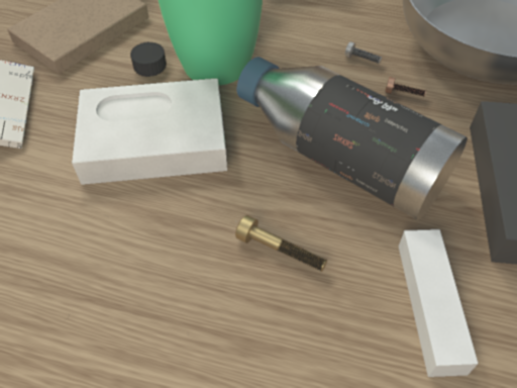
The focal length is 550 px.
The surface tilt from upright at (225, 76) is 15 deg.
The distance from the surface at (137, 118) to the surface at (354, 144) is 14 centimetres.
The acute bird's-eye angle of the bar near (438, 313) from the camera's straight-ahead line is 2 deg.
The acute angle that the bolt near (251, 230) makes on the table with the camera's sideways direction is 29 deg.
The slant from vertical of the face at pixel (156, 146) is 90 deg.
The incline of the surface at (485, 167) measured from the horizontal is 90 deg.
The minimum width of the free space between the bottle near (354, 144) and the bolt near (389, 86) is 4 centimetres.
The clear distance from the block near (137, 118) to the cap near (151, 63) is 3 centimetres.
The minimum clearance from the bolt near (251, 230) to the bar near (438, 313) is 4 centimetres.
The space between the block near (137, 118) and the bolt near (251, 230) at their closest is 4 centimetres.
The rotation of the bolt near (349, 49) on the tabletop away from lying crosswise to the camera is 30 deg.
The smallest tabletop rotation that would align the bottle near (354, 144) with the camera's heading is 52 deg.
